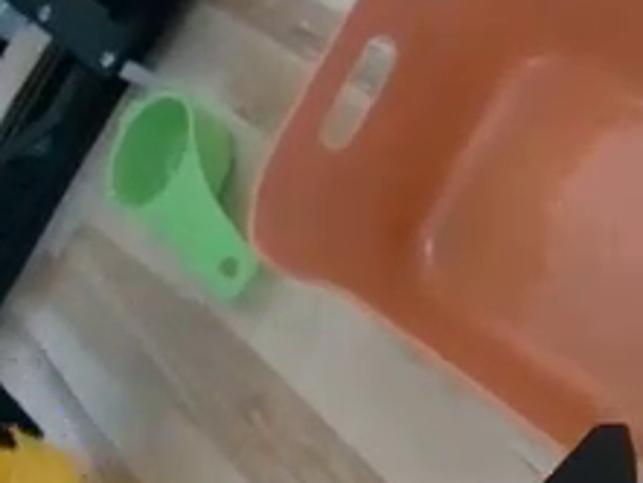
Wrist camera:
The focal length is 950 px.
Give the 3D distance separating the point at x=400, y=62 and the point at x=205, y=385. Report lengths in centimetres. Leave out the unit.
19.9
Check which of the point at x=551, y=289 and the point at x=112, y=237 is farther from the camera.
point at x=112, y=237
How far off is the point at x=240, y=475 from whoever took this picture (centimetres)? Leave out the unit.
44.7
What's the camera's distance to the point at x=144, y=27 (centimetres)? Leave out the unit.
63.1
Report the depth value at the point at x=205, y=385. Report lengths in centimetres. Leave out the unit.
48.9
